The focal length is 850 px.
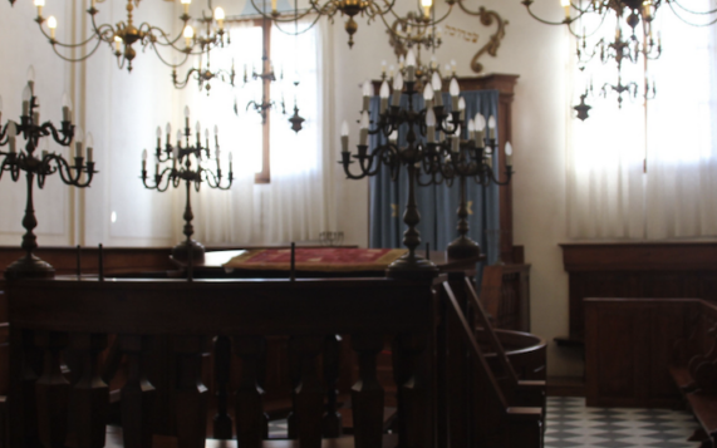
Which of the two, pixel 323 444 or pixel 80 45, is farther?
pixel 80 45

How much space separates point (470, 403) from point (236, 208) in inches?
320

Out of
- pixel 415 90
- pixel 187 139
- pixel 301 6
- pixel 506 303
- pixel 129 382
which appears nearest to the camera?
pixel 129 382

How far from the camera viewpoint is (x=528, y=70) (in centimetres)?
1008

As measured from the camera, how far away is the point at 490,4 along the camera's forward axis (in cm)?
1025

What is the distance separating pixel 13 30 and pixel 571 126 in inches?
240

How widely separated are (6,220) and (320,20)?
15.8ft

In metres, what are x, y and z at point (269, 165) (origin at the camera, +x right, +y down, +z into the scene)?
(-1.14, -0.76, 10.93)

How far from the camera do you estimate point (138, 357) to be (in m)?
2.29

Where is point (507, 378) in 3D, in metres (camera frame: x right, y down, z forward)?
(0.70, 0.72, 3.97)

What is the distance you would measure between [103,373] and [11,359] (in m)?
0.43

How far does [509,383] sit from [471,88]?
6479 millimetres

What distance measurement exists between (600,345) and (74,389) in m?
6.03

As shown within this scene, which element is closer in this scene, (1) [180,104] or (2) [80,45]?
(2) [80,45]

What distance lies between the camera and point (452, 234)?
32.7 feet

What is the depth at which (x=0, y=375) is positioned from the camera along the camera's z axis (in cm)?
534

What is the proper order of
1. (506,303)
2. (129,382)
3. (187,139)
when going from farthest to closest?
(506,303), (187,139), (129,382)

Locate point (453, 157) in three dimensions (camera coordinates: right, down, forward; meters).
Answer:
(0.65, -0.45, 5.74)

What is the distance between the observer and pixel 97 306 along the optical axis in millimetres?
2294

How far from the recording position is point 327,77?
1075cm

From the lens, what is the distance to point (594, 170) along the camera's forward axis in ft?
32.2

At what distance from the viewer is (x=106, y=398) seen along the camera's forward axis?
7.56 ft

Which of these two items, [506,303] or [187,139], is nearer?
[187,139]
